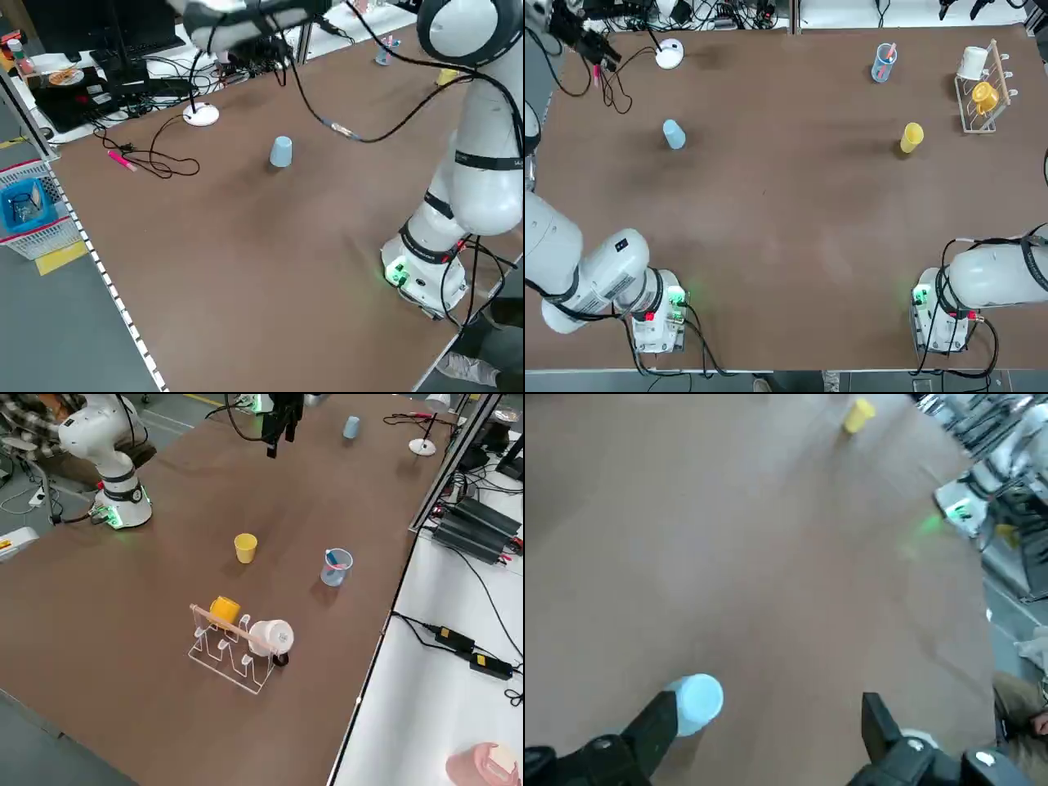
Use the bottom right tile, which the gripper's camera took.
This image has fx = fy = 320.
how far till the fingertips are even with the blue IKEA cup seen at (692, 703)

roughly 20.3 cm

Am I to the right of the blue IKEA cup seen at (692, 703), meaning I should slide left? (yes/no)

yes

